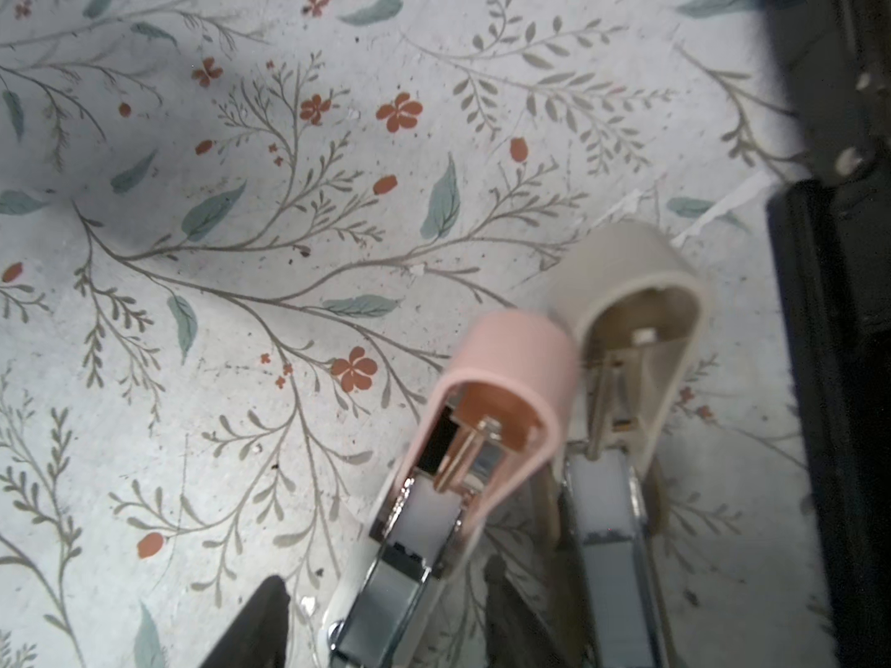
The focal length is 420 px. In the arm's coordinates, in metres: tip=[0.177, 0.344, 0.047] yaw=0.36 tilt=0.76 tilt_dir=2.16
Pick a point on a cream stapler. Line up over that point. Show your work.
Cream stapler: at (644, 270)
Spot straight below the gripper: (395, 583)
Offset right in the image ≈ 0.049 m
Offset up in the image ≈ 0.053 m
Image right, in the arm's axes = (cos(yaw), sin(yaw)) = (cos(0.36), sin(0.36)) = (0.936, 0.352)
Image up, in the arm's axes = (-sin(yaw), cos(yaw)) = (-0.352, 0.936)
Move = offset right × image right + offset up × image up = 0.049 × (0.936, 0.352) + 0.053 × (-0.352, 0.936) = (0.027, 0.067) m
Target = tip + move = (0.177, 0.344) + (0.027, 0.067) = (0.204, 0.411) m
Length of the move = √(0.027² + 0.067²) = 0.072 m
Lined up before moving (within 0.02 m)? 0.072 ≥ 0.02, so no
